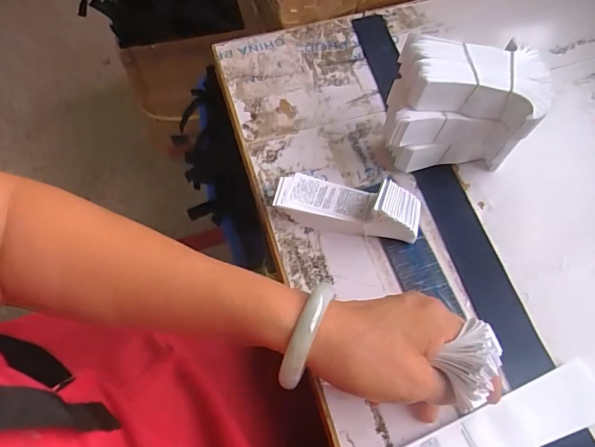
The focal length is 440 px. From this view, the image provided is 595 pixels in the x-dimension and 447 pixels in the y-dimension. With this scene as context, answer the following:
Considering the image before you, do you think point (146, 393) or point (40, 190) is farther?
point (146, 393)

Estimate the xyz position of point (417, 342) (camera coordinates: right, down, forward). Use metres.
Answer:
(0.071, 0.071, 0.259)

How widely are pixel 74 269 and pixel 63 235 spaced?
0.025 meters

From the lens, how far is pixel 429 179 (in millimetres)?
419

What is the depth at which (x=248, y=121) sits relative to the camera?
45.3cm

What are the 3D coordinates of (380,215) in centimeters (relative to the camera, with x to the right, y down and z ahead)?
(6.6, -0.7, 35.0)

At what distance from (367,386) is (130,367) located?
0.660 ft

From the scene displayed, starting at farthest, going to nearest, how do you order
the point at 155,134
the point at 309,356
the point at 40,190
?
the point at 155,134
the point at 40,190
the point at 309,356

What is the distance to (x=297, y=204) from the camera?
0.375 m

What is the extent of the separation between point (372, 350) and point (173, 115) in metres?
1.073

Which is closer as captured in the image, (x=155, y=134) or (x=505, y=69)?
(x=505, y=69)

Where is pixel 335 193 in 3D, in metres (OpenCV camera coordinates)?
(0.033, -0.026, 0.381)

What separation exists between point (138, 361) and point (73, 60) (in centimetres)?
151.8

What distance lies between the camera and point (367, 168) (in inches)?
16.66

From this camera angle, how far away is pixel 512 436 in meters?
0.302

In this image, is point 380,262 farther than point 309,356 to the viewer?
Yes

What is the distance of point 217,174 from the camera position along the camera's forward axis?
0.934 m

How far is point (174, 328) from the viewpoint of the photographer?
0.908 ft

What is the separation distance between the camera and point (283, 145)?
17.22 inches

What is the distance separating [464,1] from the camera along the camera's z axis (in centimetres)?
55.7

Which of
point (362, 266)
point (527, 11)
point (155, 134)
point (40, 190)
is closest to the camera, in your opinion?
point (40, 190)

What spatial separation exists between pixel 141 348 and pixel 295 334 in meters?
0.174

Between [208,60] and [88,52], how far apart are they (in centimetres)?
73.9
